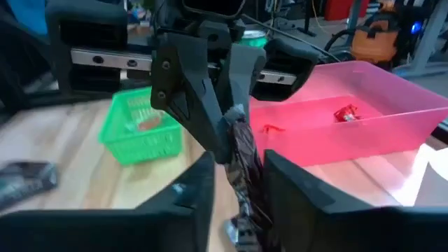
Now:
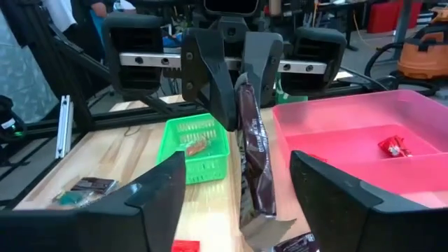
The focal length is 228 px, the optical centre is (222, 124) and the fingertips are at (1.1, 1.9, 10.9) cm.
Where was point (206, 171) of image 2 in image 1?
[158, 145]
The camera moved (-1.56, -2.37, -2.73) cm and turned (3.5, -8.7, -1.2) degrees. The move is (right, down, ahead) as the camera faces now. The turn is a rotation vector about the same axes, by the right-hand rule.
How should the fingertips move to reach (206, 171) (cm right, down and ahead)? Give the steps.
Match in image 1: (158, 145)
Lens distortion: small, but there's too little parallax to triangulate reliably
Estimated depth ~ 34.9 cm
Right of the camera = (x - centre x) * depth / focal length = (206 - 222) * 34.9 / 228 = -2.4 cm
Down from the camera = (y - centre y) * depth / focal length = (171 - 124) * 34.9 / 228 = 7.2 cm
From the fingertips = (right, down, depth) - fingertips = (-2.4, 7.2, 34.9) - (1.1, 1.9, 10.9) = (-3.5, 5.3, 24.0) cm
Is that point where the fingertips would close? no
